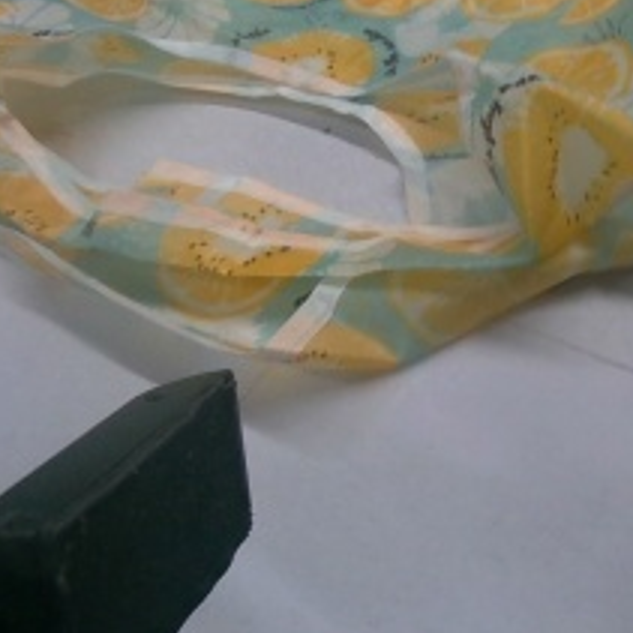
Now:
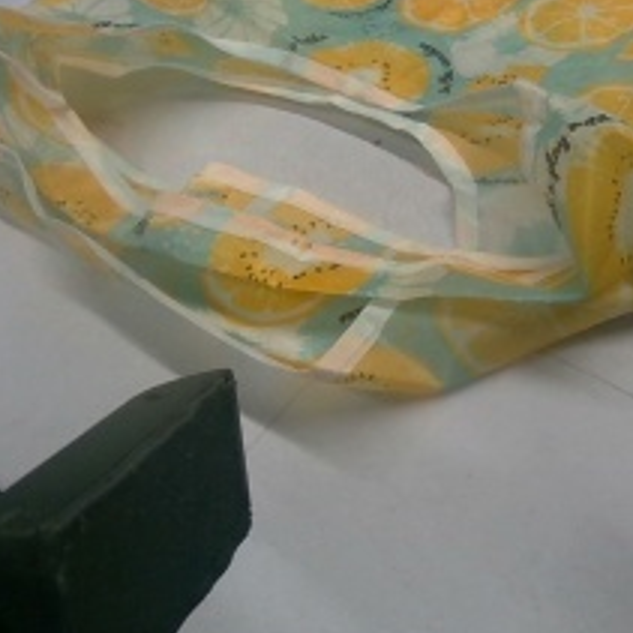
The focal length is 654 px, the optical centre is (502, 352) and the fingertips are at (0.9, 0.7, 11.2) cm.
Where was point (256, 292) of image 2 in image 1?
[211, 285]
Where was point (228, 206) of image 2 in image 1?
[176, 200]
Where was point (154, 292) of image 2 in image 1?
[109, 293]
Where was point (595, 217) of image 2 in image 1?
[534, 178]
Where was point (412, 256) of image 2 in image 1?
[363, 234]
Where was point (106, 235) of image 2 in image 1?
[56, 240]
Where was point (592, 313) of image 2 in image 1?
[545, 276]
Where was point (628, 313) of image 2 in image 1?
[581, 273]
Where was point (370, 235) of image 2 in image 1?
[320, 217]
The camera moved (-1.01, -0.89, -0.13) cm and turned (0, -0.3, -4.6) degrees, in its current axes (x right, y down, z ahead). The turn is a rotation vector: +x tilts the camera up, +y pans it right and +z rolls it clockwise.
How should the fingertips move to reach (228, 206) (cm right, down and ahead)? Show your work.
In image 1: (176, 200)
Lens distortion: small
Corrected for the turn = (176, 200) rotated by (0, 0.3, 4.6) degrees = (193, 175)
Parallax in x = 193 - 228 = -35 px
Pixels from centre = 193 - 502 = -309 px
Depth = (focal length * move right - pixels from centre * move ahead) / parallax = (654 * (-1.01) - (-309) * (-0.13)) / (-35) = (-660.54 - 40.17) / (-35) = -700.71 / (-35) = 20.0 cm
Right of the camera = (x - centre x) * depth / focal length = (228 - 502) * 20.0 / 654 = -8.4 cm
Down from the camera = (y - centre y) * depth / focal length = (206 - 352) * 20.0 / 654 = -4.5 cm
Offset = (right, down, depth) - fingertips = (-8.4, -4.5, 20.0) - (0.9, 0.7, 11.2) = (-9.3, -5.2, 8.8) cm
Between the fingers? no
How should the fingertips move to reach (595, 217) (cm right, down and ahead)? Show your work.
In image 1: (534, 178)
Lens distortion: small
Corrected for the turn = (534, 178) rotated by (0, 0.3, 4.6) degrees = (551, 181)
Parallax in x = 551 - 595 = -44 px
Pixels from centre = 551 - 502 = 49 px
Depth = (focal length * move right - pixels from centre * move ahead) / parallax = (654 * (-1.01) - 49 * (-0.13)) / (-44) = (-660.54 - (-6.37)) / (-44) = -654.17 / (-44) = 14.9 cm
Right of the camera = (x - centre x) * depth / focal length = (595 - 502) * 14.9 / 654 = 2.1 cm
Down from the camera = (y - centre y) * depth / focal length = (217 - 352) * 14.9 / 654 = -3.1 cm
Offset = (right, down, depth) - fingertips = (2.1, -3.1, 14.9) - (0.9, 0.7, 11.2) = (1.2, -3.8, 3.7) cm
Between the fingers? no
